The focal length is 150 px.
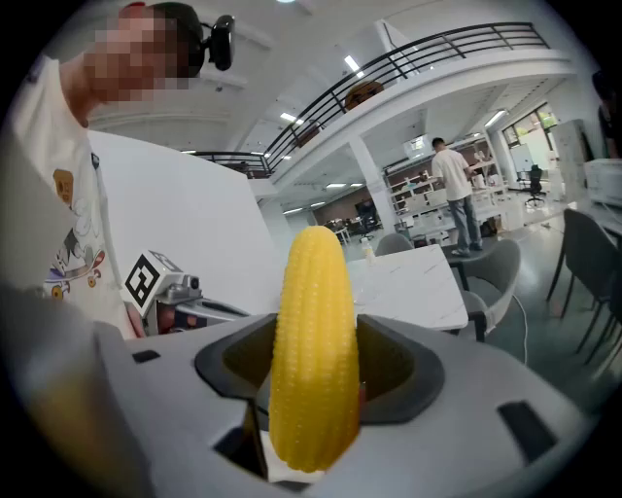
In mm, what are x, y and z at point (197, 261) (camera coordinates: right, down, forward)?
(-877, 112, 942)

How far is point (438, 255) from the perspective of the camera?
26.57 inches

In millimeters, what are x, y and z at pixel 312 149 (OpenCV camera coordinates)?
(-27, -2046, 2773)

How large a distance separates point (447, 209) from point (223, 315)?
9.674 ft

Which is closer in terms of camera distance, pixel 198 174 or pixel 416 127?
pixel 198 174

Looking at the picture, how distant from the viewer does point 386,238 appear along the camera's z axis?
4.292 ft

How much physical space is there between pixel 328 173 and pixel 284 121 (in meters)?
2.81

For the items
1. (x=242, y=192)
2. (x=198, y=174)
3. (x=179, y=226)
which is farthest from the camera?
(x=242, y=192)

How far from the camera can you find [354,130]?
7.206ft

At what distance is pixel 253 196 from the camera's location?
5.378 ft

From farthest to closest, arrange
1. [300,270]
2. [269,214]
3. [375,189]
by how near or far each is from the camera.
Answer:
[269,214]
[375,189]
[300,270]

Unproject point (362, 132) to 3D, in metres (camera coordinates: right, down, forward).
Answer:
(0.864, -1.996, 2.137)

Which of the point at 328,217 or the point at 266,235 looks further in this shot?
the point at 328,217

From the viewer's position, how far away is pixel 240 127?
13.236 ft

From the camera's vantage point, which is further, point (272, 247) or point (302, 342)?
point (272, 247)

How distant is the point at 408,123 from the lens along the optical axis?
2.37 metres

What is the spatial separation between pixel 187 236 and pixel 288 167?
307.5 cm

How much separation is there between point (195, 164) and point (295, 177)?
8.499 feet

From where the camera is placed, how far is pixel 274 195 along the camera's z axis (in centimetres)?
396.8

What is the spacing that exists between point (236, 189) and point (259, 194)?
232.3 cm

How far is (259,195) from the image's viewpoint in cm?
357.6

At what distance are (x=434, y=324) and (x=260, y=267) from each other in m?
1.42

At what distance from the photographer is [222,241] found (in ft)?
3.80
